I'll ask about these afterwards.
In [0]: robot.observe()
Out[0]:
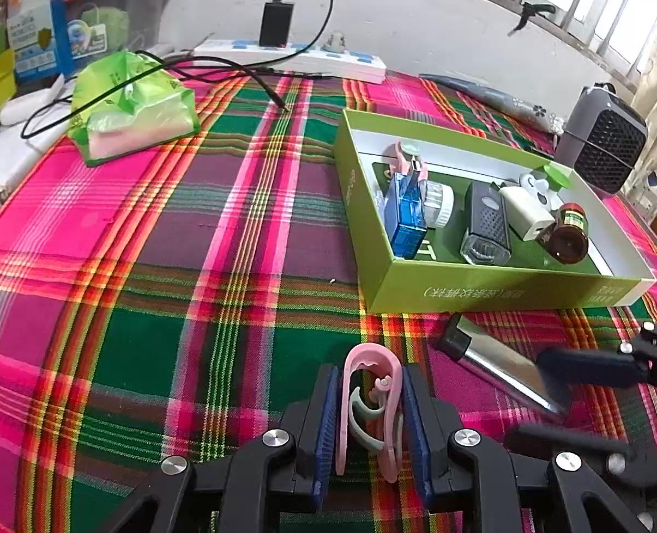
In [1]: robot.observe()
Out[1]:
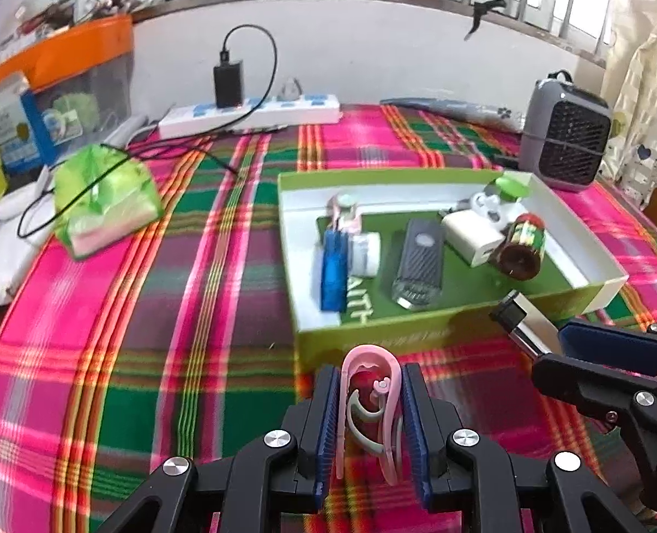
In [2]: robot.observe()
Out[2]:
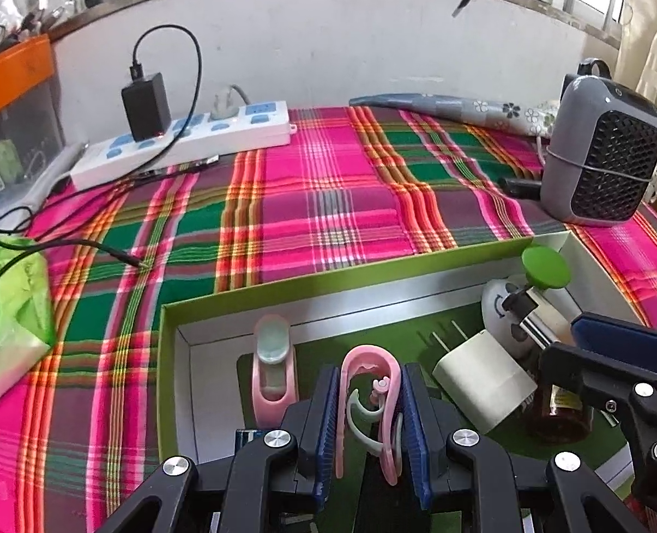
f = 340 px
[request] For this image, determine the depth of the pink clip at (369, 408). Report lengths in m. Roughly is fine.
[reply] 0.12 m
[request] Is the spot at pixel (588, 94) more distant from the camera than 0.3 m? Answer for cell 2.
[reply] no
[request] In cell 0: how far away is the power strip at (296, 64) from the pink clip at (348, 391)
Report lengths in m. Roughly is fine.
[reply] 0.40 m
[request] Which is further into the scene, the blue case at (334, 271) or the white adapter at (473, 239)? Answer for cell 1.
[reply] the white adapter
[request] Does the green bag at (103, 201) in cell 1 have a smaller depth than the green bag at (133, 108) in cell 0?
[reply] no
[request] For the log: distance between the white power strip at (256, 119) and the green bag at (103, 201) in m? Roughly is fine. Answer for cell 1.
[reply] 0.25 m
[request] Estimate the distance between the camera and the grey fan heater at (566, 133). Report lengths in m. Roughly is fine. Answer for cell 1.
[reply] 0.28 m
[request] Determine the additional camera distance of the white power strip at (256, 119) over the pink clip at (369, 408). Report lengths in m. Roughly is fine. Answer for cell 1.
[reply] 0.30 m
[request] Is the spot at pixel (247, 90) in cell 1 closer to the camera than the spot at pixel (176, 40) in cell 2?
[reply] no
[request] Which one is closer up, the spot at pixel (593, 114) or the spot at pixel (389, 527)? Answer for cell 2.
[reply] the spot at pixel (389, 527)
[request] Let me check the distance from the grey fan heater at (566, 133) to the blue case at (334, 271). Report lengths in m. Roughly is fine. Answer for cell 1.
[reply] 0.31 m
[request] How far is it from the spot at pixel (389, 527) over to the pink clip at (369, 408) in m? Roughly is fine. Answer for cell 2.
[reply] 0.05 m
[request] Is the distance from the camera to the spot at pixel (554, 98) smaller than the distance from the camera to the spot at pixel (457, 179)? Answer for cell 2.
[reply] no
